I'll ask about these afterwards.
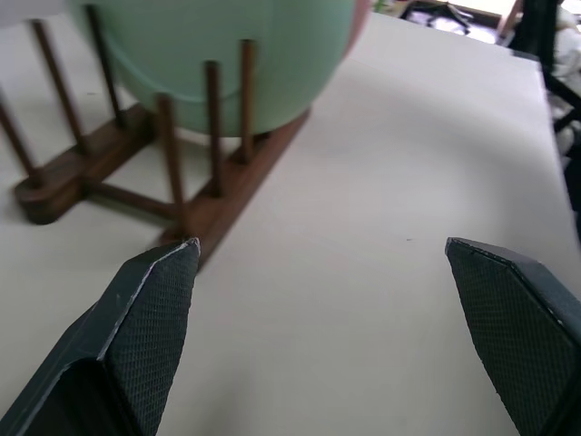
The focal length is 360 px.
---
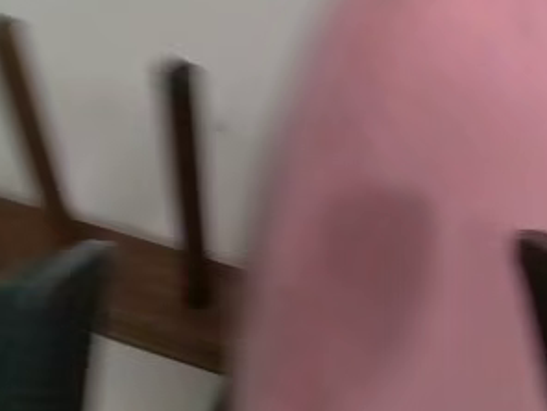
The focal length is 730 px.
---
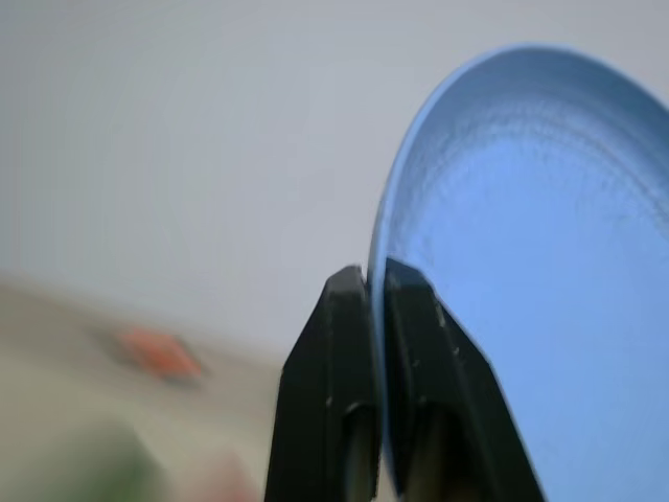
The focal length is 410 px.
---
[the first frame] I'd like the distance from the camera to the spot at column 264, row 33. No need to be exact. 0.20 meters.
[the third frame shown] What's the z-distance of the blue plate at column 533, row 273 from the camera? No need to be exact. 0.13 meters.
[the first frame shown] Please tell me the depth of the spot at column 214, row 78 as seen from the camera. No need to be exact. 0.18 meters.
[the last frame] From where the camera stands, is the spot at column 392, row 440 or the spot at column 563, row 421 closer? The spot at column 392, row 440.
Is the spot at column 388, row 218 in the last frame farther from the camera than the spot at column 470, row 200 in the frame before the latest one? No.
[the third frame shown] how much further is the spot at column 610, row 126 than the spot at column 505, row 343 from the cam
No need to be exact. 0.04 meters.
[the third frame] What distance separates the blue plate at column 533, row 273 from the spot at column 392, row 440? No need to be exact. 0.09 meters.
